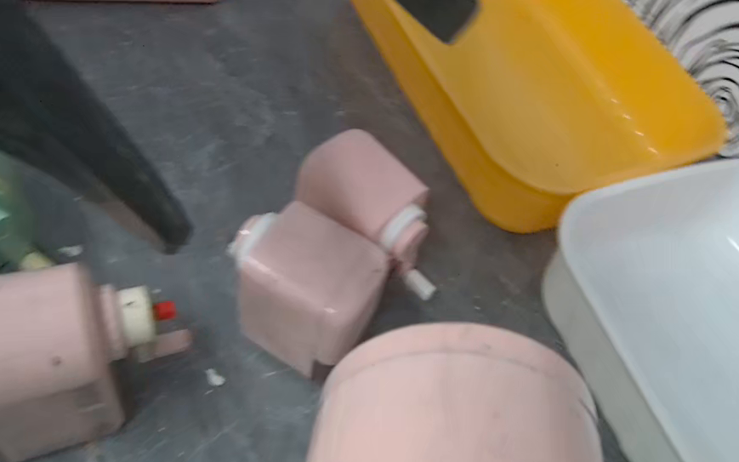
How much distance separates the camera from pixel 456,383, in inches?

Depth: 3.5 inches.

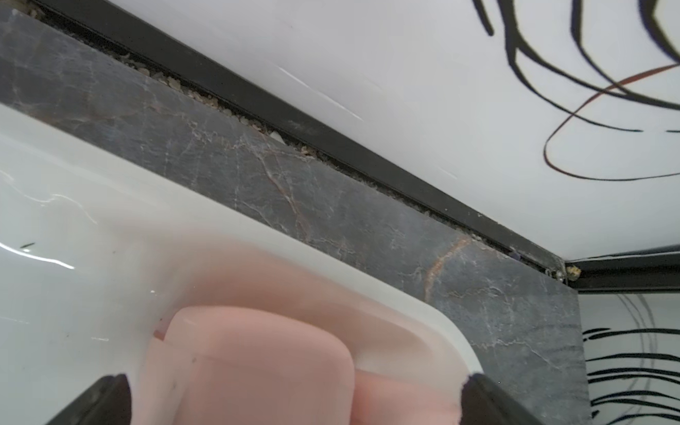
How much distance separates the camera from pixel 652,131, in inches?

Depth: 9.8 inches.

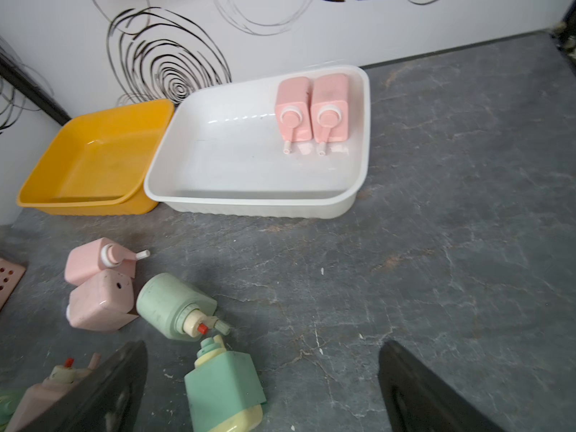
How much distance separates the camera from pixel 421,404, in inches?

Depth: 3.0 inches.

